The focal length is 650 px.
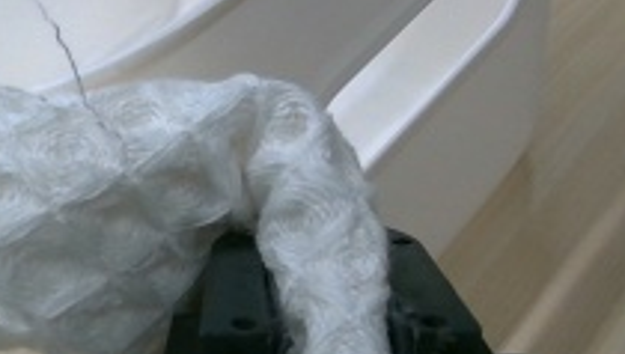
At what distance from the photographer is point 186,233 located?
0.09 metres

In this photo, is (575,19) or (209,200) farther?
(575,19)

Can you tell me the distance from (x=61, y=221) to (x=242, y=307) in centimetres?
2.7

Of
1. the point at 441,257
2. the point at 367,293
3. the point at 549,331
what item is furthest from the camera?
the point at 441,257

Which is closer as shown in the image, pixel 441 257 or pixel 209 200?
pixel 209 200

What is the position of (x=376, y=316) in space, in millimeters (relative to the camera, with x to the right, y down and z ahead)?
(8, 18, 82)

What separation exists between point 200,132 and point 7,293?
0.03m

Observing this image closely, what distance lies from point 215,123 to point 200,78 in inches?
0.80

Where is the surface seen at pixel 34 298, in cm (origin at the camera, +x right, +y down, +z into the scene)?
(-3.8, 1.7, 8.4)

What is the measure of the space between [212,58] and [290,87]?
18 millimetres

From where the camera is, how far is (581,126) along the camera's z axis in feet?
0.88

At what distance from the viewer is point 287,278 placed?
0.285ft

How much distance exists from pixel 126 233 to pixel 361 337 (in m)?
0.04

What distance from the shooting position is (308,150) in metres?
0.10

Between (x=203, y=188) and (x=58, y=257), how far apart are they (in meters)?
0.02

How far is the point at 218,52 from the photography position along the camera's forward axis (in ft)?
0.36

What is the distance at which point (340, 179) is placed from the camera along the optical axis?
94 mm

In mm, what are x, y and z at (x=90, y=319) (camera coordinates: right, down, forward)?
(-31, 20, 87)

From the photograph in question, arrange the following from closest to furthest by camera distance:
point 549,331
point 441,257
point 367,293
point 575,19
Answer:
point 367,293 < point 549,331 < point 441,257 < point 575,19

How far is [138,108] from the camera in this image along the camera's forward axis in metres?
0.09

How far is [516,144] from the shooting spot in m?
0.25

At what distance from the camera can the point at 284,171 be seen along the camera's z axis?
94 millimetres

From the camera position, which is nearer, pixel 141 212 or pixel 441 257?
pixel 141 212
